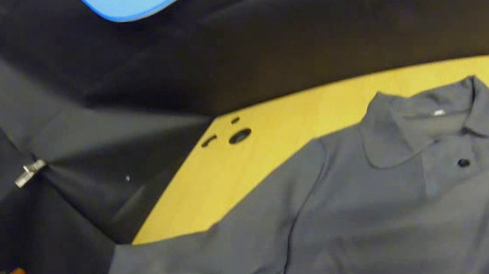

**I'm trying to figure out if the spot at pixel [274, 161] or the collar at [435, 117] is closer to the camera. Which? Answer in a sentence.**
The collar at [435, 117] is the nearer one.

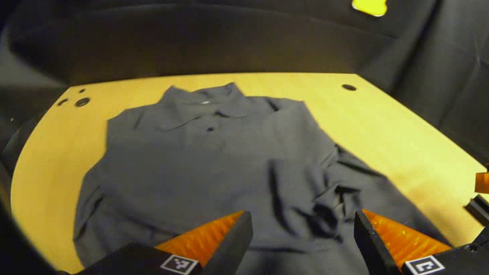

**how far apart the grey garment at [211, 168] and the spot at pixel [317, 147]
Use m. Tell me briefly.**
Best guess: 0.183 m.

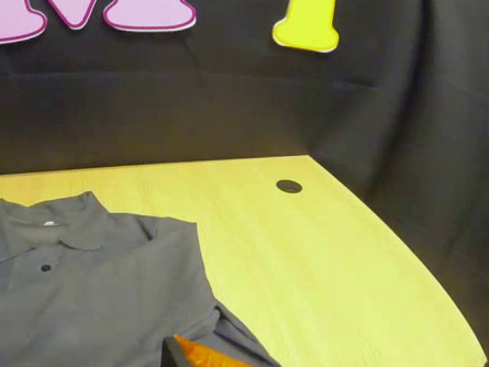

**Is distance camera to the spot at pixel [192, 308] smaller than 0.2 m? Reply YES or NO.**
NO.

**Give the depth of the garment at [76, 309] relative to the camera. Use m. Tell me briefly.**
Maybe 0.347 m.

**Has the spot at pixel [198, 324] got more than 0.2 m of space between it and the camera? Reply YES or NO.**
YES.

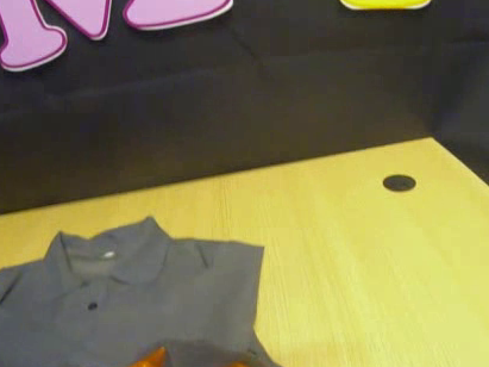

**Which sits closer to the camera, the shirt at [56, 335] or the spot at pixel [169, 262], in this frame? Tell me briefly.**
the shirt at [56, 335]

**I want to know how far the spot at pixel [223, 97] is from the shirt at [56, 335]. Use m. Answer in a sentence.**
It's about 0.449 m.

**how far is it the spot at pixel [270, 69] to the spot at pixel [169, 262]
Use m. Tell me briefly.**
About 0.349 m, straight-line.

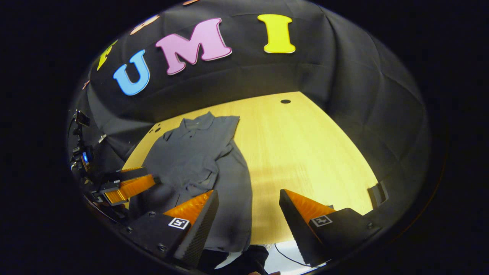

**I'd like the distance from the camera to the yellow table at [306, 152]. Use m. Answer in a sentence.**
The camera is 0.302 m from the yellow table at [306, 152].

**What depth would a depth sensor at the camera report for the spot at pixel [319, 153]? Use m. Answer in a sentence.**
It's 0.285 m away.

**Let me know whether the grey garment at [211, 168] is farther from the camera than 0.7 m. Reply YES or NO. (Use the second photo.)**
NO.

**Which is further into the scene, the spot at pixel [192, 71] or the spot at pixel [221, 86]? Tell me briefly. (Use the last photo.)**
The spot at pixel [221, 86], by depth.

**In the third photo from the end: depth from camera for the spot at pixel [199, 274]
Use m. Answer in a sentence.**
It's about 0.432 m away.

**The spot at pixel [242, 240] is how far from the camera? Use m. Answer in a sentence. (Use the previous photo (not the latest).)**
The depth is 0.519 m.

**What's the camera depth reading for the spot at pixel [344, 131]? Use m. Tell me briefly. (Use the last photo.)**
About 0.523 m.

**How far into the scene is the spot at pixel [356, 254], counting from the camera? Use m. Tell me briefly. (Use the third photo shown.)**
About 0.535 m.

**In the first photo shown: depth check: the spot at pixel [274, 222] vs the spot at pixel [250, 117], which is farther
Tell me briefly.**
Looks like the spot at pixel [250, 117].

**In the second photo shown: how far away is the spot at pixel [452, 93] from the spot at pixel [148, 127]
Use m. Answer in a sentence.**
That's roughly 0.884 m.

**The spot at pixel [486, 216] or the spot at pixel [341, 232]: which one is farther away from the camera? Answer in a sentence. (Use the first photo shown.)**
The spot at pixel [341, 232] lies farther out.

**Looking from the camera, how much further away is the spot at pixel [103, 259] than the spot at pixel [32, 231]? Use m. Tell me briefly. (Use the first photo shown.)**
By about 0.141 m.

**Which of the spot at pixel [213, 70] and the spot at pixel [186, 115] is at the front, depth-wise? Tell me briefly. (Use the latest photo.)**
Closer: the spot at pixel [213, 70]

